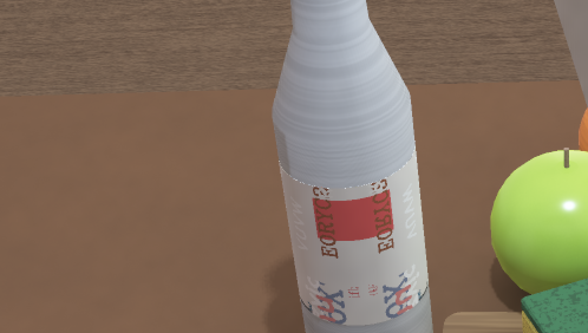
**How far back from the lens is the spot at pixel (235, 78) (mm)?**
2824 millimetres.

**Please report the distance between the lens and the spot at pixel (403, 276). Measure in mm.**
730 millimetres.

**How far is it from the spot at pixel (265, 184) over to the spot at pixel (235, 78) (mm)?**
1920 millimetres.

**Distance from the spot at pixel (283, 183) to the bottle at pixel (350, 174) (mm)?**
40 millimetres.

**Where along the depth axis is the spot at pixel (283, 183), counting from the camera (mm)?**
720 millimetres.

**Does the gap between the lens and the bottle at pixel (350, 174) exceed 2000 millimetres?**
No.

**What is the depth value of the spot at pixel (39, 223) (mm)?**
908 millimetres.

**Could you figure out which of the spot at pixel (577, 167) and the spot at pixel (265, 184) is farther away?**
The spot at pixel (265, 184).

